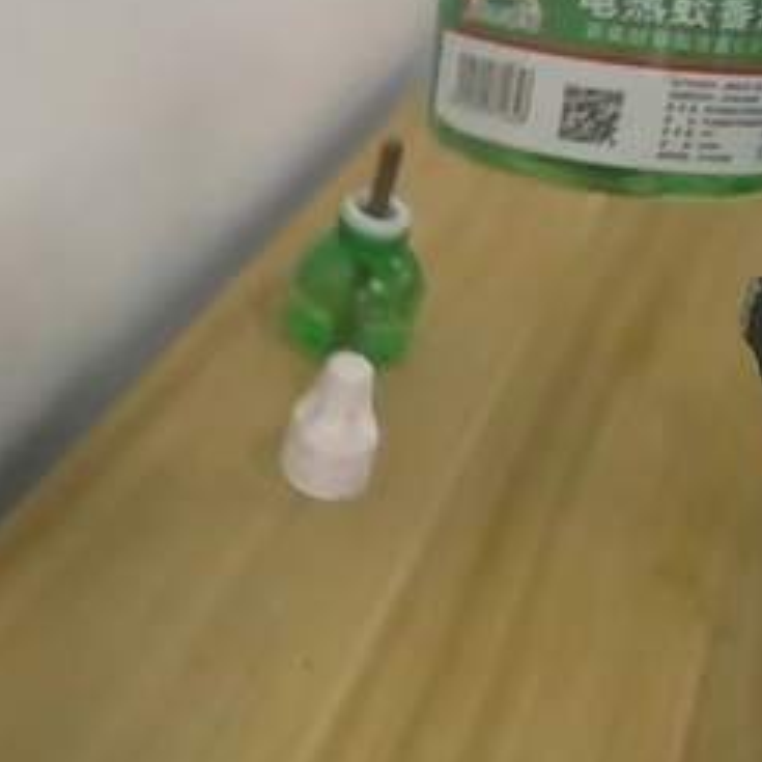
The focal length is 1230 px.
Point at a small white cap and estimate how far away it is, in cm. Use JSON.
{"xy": [334, 430], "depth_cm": 32.2}
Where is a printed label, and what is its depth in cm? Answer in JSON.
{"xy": [636, 116], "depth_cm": 13.5}
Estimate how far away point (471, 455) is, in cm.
35.0
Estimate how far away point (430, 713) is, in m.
0.281
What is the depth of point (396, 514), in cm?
32.9
